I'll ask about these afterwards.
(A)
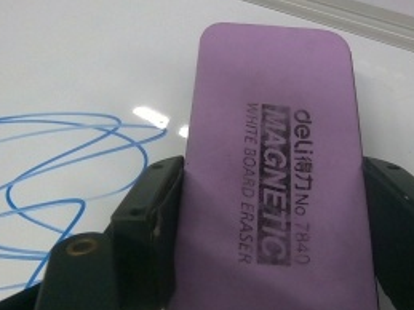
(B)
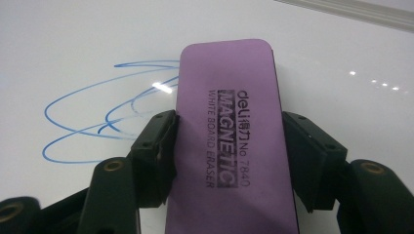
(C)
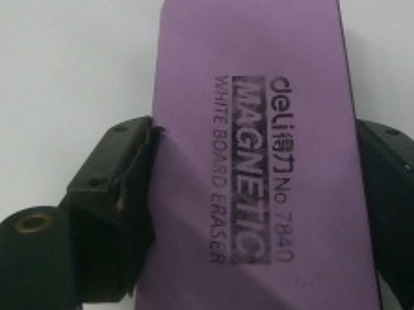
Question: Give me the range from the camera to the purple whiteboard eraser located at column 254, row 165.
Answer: around 8.2 centimetres

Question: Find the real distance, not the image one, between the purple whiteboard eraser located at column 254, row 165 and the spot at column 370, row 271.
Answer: around 2.9 centimetres

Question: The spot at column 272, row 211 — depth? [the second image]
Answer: around 7.2 centimetres

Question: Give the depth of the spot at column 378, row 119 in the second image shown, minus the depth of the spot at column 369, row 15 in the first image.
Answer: -3.1 centimetres

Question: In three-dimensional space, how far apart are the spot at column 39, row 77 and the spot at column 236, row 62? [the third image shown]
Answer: around 8.9 centimetres

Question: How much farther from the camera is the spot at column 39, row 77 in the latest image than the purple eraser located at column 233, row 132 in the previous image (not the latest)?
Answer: 6.4 centimetres

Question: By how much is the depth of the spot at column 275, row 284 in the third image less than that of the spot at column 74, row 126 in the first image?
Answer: 7.5 centimetres

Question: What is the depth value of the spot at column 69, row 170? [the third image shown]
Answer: around 13.3 centimetres

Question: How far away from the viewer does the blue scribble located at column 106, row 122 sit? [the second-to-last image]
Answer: around 13.8 centimetres

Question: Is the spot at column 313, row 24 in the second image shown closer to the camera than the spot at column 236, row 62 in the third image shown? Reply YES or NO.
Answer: NO

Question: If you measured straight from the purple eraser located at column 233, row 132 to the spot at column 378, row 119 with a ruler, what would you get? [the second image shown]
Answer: around 9.5 centimetres

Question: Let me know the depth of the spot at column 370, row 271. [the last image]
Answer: around 7.4 centimetres

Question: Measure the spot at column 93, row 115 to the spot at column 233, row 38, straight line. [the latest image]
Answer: around 6.5 centimetres

